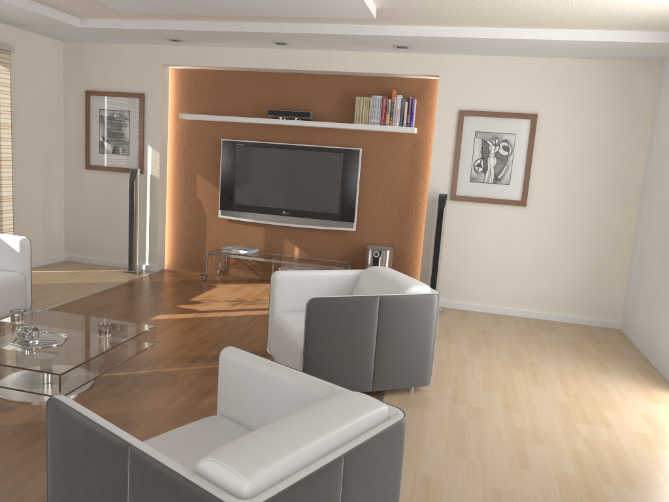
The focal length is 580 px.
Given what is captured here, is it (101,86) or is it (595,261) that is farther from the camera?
(101,86)

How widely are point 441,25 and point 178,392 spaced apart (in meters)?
3.54

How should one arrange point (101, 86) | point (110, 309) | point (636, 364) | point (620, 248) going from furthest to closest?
1. point (101, 86)
2. point (620, 248)
3. point (110, 309)
4. point (636, 364)

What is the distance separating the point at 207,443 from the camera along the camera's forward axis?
7.06 feet

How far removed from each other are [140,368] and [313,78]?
12.2ft

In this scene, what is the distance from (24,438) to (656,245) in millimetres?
4768

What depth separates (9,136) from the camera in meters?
5.91

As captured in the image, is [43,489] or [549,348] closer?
[43,489]

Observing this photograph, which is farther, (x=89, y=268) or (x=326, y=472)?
(x=89, y=268)

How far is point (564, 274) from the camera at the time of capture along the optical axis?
5.69 meters

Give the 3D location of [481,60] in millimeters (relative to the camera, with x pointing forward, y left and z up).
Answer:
(5580, -1419, 1834)

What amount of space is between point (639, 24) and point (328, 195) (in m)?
3.23

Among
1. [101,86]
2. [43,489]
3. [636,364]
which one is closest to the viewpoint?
[43,489]

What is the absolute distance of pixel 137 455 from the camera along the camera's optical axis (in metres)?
1.55

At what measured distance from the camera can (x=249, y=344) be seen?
4416 mm

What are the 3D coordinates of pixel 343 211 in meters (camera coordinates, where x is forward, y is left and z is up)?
(6.26, -0.10, 0.43)

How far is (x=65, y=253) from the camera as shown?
6.95 metres

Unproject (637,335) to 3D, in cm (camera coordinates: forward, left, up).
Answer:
(508, -266, -74)

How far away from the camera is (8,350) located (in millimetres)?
3142

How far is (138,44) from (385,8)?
3213mm

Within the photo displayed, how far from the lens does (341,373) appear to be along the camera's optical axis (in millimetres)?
3456

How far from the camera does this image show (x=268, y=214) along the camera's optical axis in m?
6.48

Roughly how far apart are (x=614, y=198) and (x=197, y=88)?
4524mm
